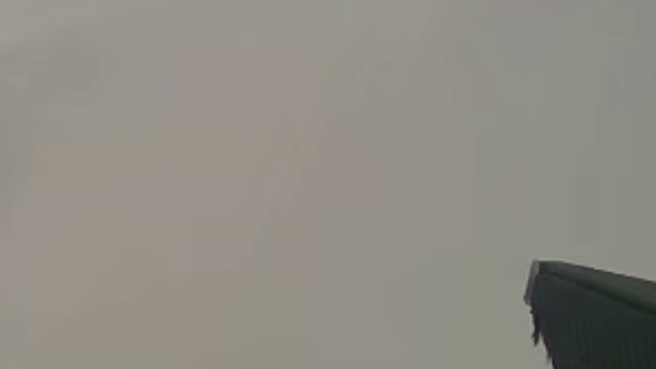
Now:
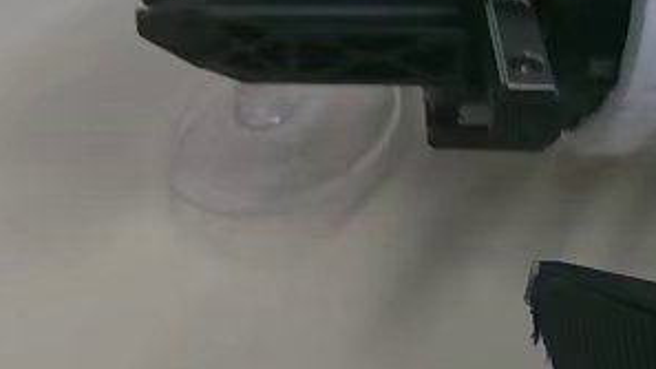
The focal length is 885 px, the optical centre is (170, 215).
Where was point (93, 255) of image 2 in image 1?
[403, 76]
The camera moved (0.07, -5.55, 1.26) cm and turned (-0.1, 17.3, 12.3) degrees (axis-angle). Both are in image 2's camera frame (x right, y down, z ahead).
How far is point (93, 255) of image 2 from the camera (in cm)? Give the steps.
Match in image 1: (403, 76)
Lens distortion: small
With the camera's turn undone = (403, 76) rotated by (0.1, -17.3, -12.3) degrees = (99, 61)
Parallax in y = 61 - 255 = -194 px
Pixels from centre = 61 - 215 = -154 px
Depth = (focal length * move down - pixels from centre * move ahead) / parallax = (885 * (-5.55) - (-154) * 1.26) / (-194) = (-4911.75 - (-194.04)) / (-194) = -4717.71 / (-194) = 24.3 cm
